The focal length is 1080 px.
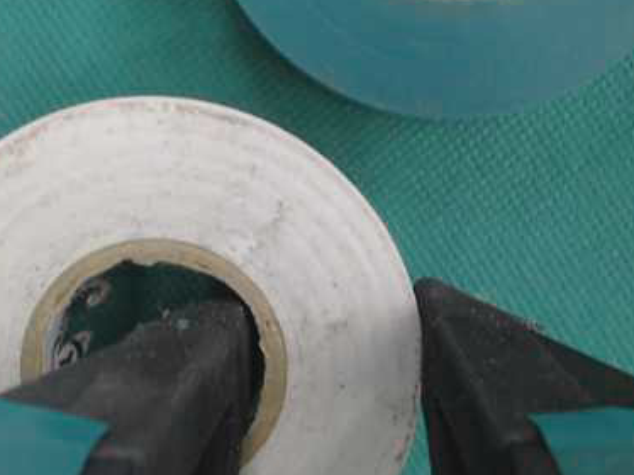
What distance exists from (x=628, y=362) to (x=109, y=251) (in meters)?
0.086

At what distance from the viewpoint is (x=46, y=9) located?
163 millimetres

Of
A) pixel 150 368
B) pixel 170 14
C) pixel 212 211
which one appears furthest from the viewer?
pixel 170 14

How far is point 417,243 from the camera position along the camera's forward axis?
0.171 meters

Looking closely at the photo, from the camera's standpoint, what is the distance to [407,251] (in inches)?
6.74

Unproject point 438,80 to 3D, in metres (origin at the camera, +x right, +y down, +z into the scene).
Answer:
(0.017, -0.022, 0.152)

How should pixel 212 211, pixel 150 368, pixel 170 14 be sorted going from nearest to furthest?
pixel 150 368, pixel 212 211, pixel 170 14

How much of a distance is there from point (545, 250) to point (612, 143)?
0.020 metres

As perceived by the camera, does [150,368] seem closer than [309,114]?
Yes

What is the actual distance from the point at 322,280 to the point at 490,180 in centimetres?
3.9

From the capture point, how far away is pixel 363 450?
0.153 m

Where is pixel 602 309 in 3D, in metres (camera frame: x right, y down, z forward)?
(0.046, 0.012, 0.174)

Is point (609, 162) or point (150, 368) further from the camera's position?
point (609, 162)

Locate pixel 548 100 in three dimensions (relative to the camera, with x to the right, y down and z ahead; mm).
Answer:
(33, -19, 153)

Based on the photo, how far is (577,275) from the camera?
17.3 cm

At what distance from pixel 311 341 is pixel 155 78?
0.160 feet

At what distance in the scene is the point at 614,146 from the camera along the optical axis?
0.561 feet

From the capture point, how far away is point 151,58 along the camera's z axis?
165mm

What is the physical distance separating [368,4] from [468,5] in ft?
0.046

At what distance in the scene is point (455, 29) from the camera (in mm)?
151

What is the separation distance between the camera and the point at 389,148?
0.554ft

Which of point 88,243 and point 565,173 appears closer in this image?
point 88,243
